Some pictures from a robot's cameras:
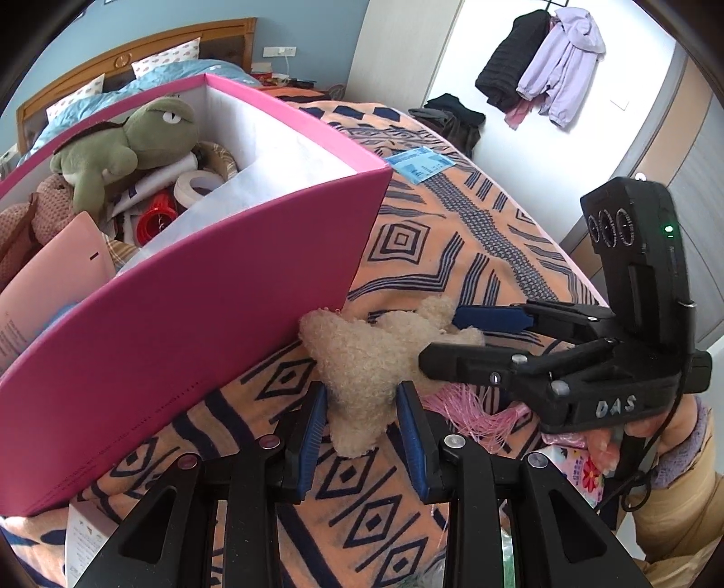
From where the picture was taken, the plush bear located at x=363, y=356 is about 12 centimetres away.
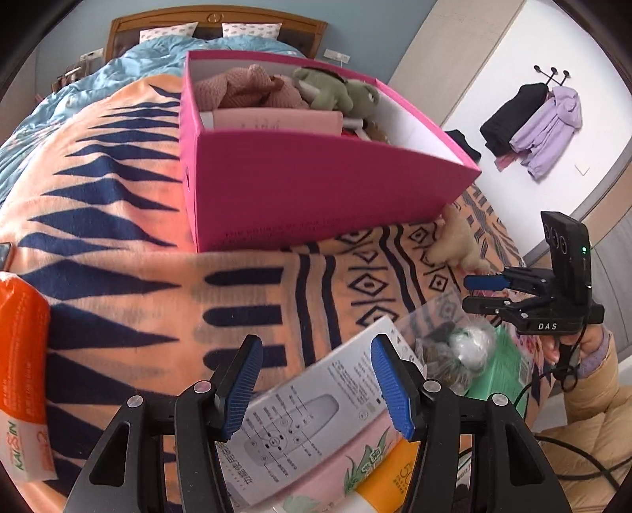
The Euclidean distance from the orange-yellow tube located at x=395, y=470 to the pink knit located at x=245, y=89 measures 36 centimetres.
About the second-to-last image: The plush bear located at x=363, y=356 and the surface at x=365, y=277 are 10 centimetres apart.
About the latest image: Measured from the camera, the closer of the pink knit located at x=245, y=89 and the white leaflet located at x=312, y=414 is the white leaflet.
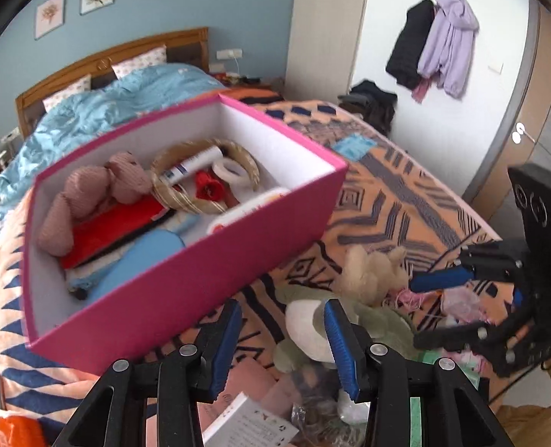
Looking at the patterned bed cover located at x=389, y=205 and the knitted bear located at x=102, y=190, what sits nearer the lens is the knitted bear.
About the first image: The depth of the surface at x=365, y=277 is 20 centimetres.
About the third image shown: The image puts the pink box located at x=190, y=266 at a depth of 14 centimetres.
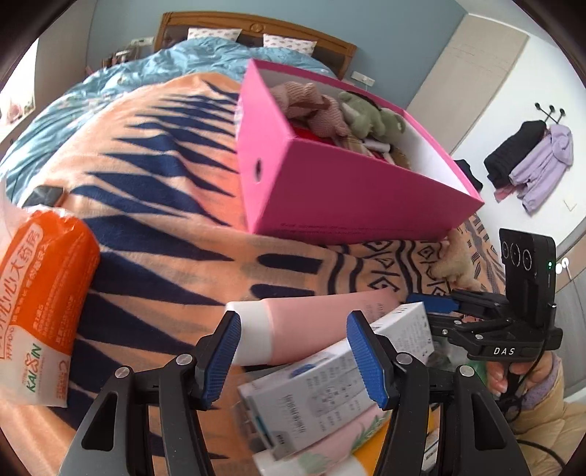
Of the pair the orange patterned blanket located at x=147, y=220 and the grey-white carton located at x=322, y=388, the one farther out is the orange patterned blanket.
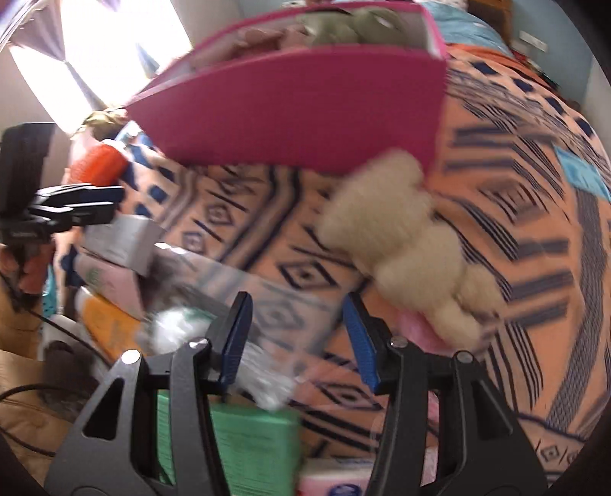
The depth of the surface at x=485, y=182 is 15 centimetres.
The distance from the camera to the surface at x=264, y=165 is 20 centimetres.
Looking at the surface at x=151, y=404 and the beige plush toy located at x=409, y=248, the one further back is the beige plush toy located at x=409, y=248.
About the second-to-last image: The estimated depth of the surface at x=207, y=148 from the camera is 25 centimetres.
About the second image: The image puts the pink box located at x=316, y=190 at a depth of 15 centimetres.
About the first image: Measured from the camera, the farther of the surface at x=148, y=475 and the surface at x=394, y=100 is the surface at x=394, y=100.
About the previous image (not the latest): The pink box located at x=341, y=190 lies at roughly 15 centimetres from the camera.
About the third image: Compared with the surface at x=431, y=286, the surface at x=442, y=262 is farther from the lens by 12 centimetres.
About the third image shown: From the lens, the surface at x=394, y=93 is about 136 centimetres away.
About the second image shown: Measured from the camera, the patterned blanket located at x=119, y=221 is 15 centimetres away.
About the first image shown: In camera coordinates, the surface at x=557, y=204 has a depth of 107 centimetres.
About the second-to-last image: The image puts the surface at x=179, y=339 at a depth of 14 centimetres.
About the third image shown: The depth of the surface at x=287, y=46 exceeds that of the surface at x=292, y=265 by 177 centimetres.
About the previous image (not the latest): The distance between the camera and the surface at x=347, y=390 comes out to 11 centimetres.
